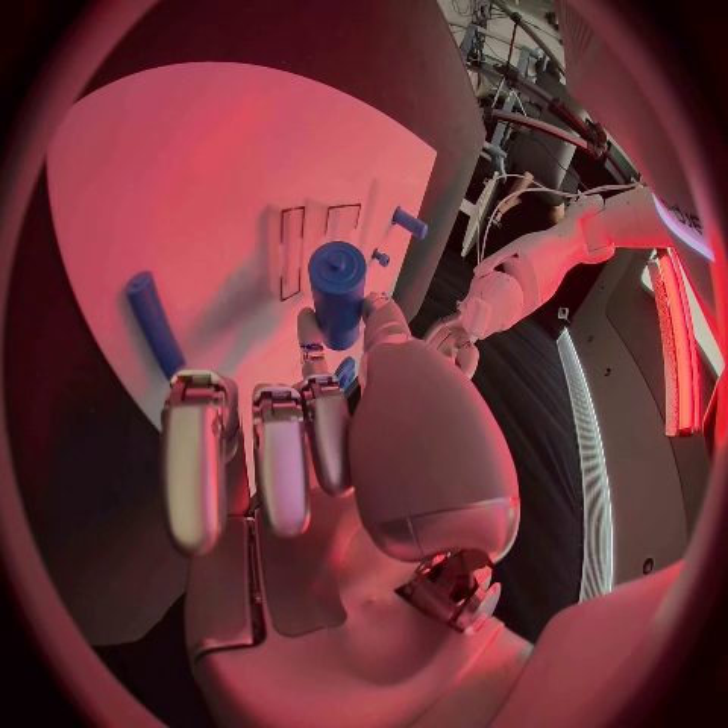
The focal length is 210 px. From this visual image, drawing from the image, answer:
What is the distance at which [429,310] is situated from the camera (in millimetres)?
1304

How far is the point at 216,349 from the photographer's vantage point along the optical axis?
4.83 inches

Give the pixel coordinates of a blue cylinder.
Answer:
(338,293)

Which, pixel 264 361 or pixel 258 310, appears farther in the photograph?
pixel 264 361

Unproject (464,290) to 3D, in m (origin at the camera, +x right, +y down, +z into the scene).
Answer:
(0.942, -0.519, 1.644)

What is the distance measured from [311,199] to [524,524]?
1.30 metres

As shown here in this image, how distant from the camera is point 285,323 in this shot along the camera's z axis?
0.581ft

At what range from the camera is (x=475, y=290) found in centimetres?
32.3

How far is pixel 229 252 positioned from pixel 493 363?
154.9 cm

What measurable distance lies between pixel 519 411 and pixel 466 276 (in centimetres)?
120.7

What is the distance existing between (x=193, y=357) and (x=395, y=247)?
27.5 cm

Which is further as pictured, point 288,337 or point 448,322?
point 448,322

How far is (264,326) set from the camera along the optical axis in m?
0.16

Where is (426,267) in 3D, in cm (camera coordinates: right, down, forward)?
(20.1, -22.7, 56.5)

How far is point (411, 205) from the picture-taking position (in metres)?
0.26

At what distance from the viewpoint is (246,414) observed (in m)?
0.18

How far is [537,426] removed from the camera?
1.10m
